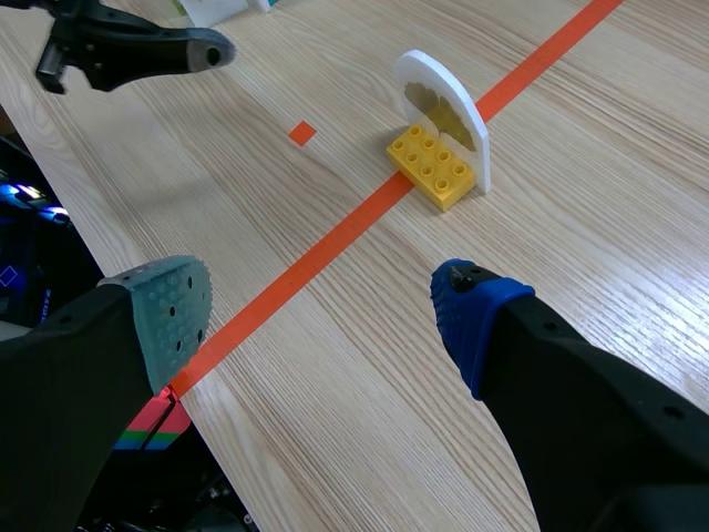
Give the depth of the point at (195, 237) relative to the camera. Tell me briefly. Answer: The depth of the point at (195, 237) is 0.365 metres.
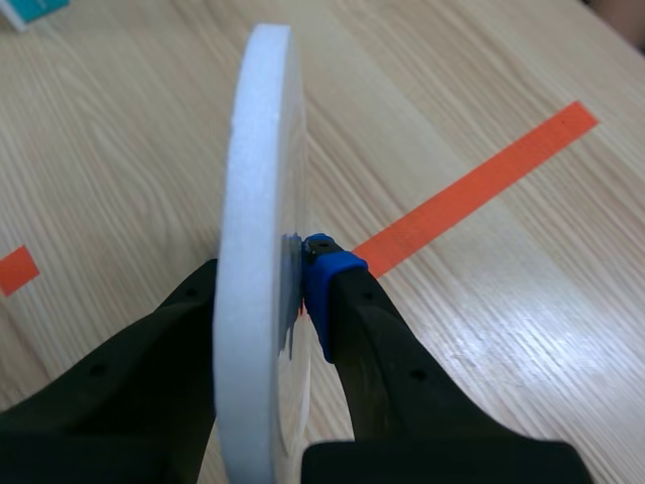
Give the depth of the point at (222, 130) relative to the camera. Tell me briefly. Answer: The depth of the point at (222, 130) is 0.238 metres.
